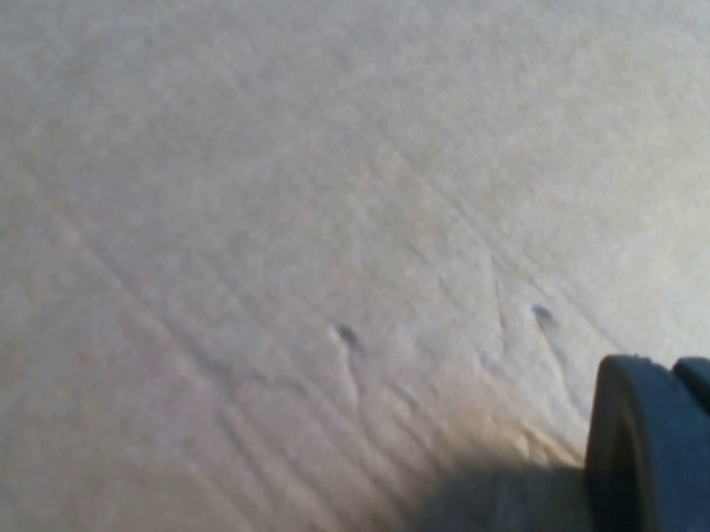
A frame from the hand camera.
I need the actual distance from pixel (291, 41) to pixel (412, 336), not the on-screen one. Give it in inches. 2.5 in
Which is the far one, pixel (60, 291) or pixel (291, 41)? Pixel (291, 41)
Which of pixel (614, 289) and pixel (153, 524) is the camera farther from? Pixel (614, 289)
